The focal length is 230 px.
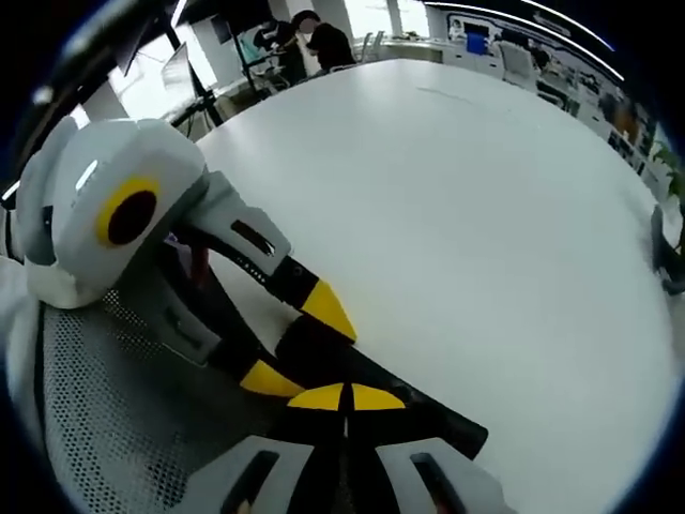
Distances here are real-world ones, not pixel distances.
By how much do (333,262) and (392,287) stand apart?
0.053 m

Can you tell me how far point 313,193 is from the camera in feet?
0.767

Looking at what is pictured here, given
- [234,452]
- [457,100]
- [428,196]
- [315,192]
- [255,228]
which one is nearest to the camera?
[234,452]

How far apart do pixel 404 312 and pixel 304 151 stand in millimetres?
263

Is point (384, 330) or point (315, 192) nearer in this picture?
point (384, 330)

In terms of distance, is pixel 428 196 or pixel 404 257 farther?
pixel 428 196

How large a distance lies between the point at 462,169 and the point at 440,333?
0.194 meters

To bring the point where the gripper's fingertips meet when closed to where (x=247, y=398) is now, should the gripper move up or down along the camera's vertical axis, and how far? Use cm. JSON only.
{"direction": "down", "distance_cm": 3.0}

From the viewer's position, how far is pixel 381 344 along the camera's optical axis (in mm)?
148

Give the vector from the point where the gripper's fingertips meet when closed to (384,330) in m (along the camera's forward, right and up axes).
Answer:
(0.025, 0.017, 0.017)

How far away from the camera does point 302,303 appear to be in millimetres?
111

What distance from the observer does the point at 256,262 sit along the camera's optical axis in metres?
0.096

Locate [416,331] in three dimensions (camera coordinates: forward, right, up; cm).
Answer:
(14.8, 5.0, -3.9)

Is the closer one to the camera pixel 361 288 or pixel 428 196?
pixel 361 288

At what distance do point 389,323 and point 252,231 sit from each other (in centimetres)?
10.8

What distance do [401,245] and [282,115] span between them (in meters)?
0.449

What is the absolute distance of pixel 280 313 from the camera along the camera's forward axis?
17.1 cm

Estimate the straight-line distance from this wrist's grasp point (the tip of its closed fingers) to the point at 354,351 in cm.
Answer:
1.1

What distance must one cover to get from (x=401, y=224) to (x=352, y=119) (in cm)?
25.8

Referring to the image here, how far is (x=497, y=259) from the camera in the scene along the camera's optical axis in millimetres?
159

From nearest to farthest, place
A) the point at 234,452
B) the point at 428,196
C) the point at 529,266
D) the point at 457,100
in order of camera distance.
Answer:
the point at 234,452 < the point at 529,266 < the point at 428,196 < the point at 457,100

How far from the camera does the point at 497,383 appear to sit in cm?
11.7

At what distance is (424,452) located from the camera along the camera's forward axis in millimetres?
47

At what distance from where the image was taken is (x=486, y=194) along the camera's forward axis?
0.637 ft

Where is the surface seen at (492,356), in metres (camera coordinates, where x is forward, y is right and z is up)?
(0.127, 0.104, -0.057)

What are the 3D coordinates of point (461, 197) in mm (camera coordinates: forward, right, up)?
(197, 119, 79)

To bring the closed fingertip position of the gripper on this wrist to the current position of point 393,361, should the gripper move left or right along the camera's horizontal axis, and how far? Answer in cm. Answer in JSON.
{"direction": "right", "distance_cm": 2.1}
